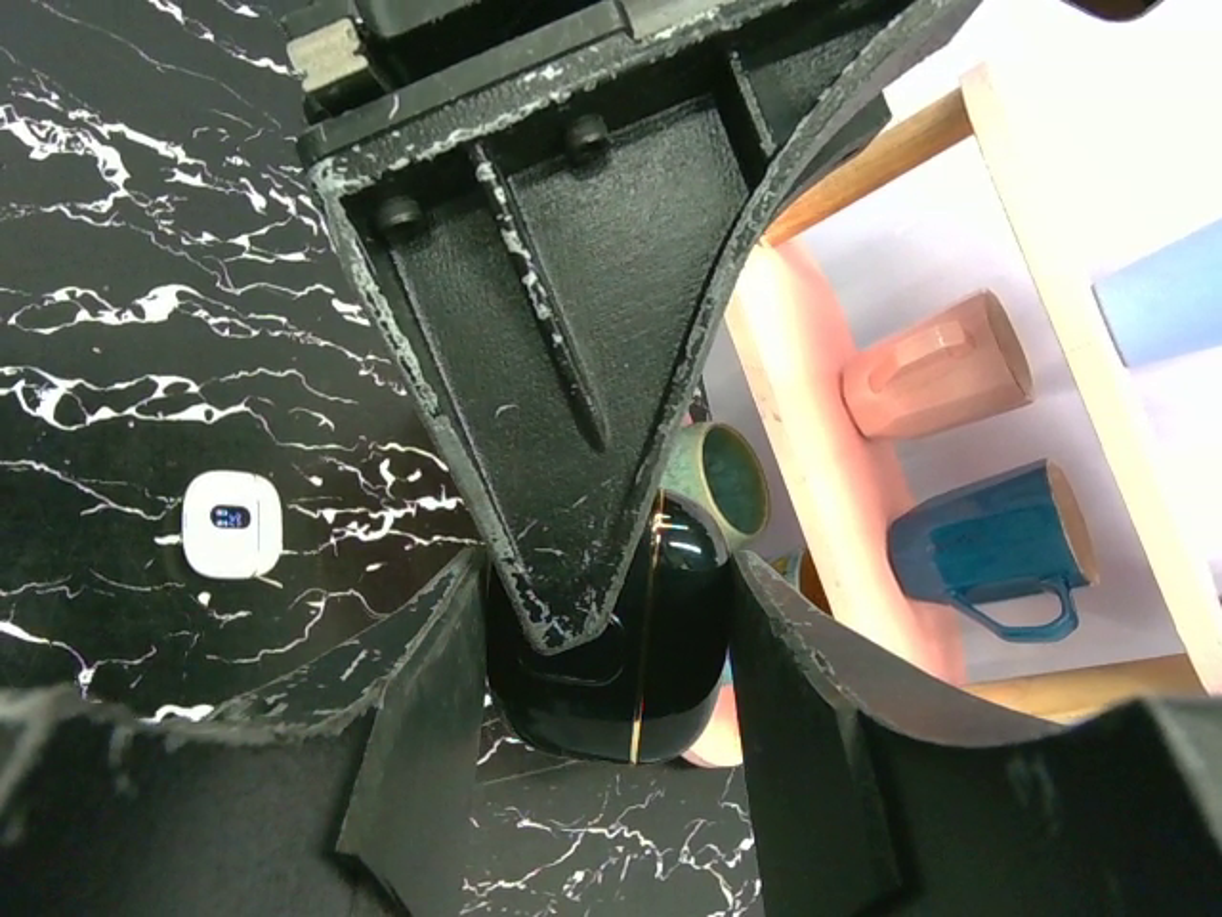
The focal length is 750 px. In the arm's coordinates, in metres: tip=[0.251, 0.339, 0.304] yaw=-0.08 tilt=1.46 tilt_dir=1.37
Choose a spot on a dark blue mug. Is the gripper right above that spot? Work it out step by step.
Dark blue mug: pixel (1007, 535)
Spot straight below the gripper: (609, 563)
Error right in the picture ≈ 0.363 m
Error up in the picture ≈ 0.136 m
Picture right, in the arm's axes = (cos(yaw), sin(yaw)) = (cos(-0.08), sin(-0.08)) = (0.997, -0.080)
Picture up, in the arm's axes = (-sin(yaw), cos(yaw)) = (0.080, 0.997)
Move = error right × picture right + error up × picture up = 0.363 × (0.997, -0.080) + 0.136 × (0.080, 0.997) = (0.373, 0.107) m
New position = tip + move = (0.251, 0.339) + (0.373, 0.107) = (0.624, 0.446) m
Distance to move = √(0.373² + 0.107²) = 0.388 m
Lined up (within 0.02 m)? 0.388 ≥ 0.02, so no
